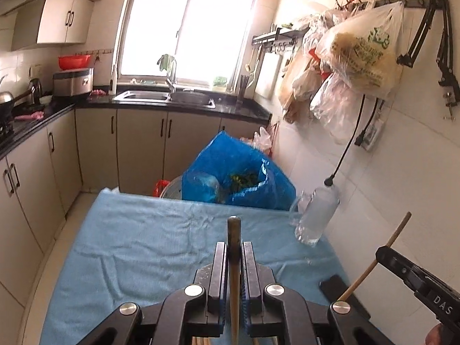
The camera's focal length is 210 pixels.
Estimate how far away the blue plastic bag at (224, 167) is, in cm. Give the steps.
True span: about 38.1 cm
Edges: (191, 164), (284, 175)
Apparent span = sqrt((284 - 191)^2 + (175 - 164)^2) = 94 px
Distance from the camera = focal length * true span / apparent span = 210 * 38.1 / 94 = 85.1 cm
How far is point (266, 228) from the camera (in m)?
0.602
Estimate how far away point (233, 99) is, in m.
1.792
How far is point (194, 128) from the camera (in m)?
1.388
